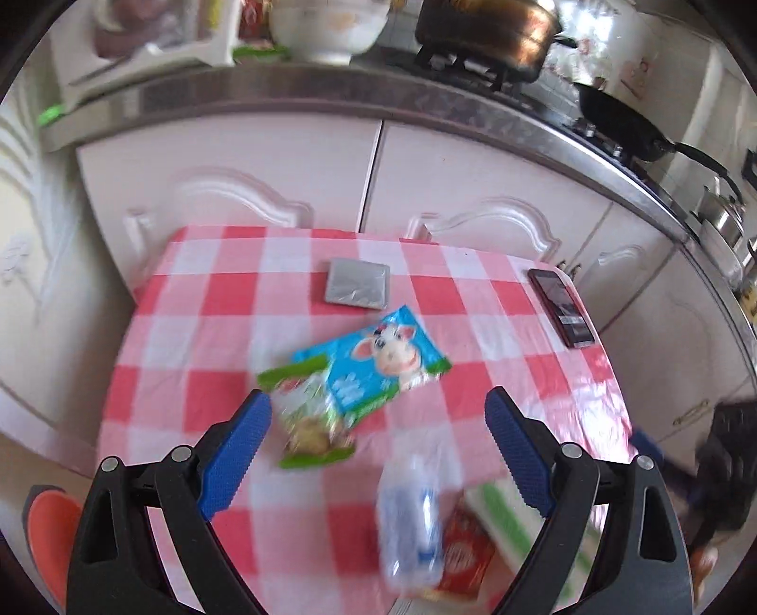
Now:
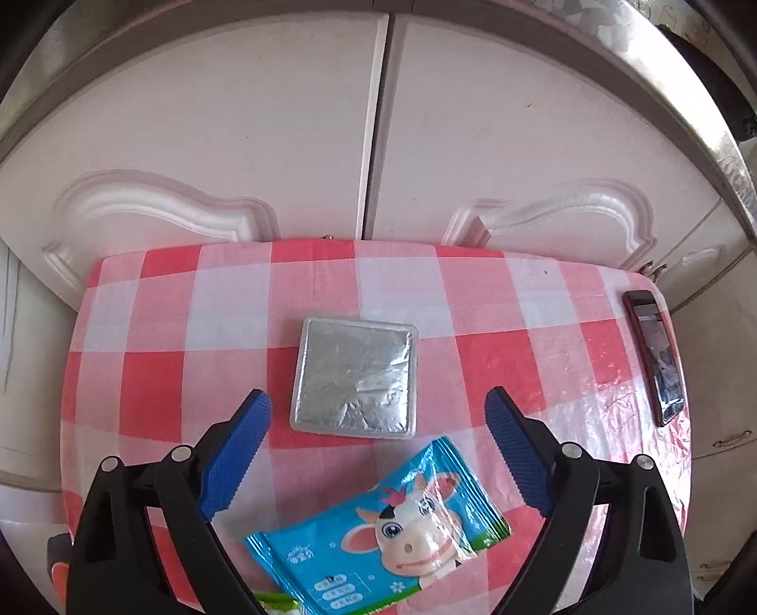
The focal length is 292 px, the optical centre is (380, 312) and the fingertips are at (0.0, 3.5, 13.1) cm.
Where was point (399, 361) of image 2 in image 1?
[380, 277]
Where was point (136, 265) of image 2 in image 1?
[217, 233]
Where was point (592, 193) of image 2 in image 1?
[496, 207]
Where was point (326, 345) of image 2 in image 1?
[343, 269]
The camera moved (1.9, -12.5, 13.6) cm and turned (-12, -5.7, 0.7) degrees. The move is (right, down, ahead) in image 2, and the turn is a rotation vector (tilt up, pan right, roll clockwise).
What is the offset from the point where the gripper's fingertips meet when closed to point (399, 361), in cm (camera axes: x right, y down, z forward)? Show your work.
Same point in image 1: (380, 277)
Lens distortion: small
With the camera's turn undone = (380, 277) rotated by (12, 5.7, -0.7) degrees = (409, 212)
Shift in y = 212 − 361 = -149 px
Pixels from centre = 212 − 312 = -100 px
Depth = (focal length × move down − pixels from centre × move ahead) / shift = (292 × (-12.5) − (-100) × 13.6) / (-149) = (-3650 − (-1360)) / (-149) = -2290 / (-149) = 15.4 cm
Right of the camera = (x − centre x) × depth / focal length = (399 − 380) × 15.4 / 292 = 1.0 cm
Down from the camera = (y − centre y) × depth / focal length = (361 − 312) × 15.4 / 292 = 2.6 cm
From the fingertips = (right, down, depth) − fingertips = (1.0, 2.6, 15.4) − (0.0, 3.5, 13.1) = (1.0, -0.9, 2.3) cm
Between the fingers? no
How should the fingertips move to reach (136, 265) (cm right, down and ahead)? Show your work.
Same point in image 1: (217, 233)
Lens distortion: too large to triangulate
Depth ≈ 16.8 cm
Right of the camera ≈ -19.3 cm
Down from the camera ≈ -3.8 cm
From the fingertips = (right, down, depth) − fingertips = (-19.3, -3.8, 16.8) − (0.0, 3.5, 13.1) = (-19.3, -7.3, 3.7) cm
Between the fingers? no
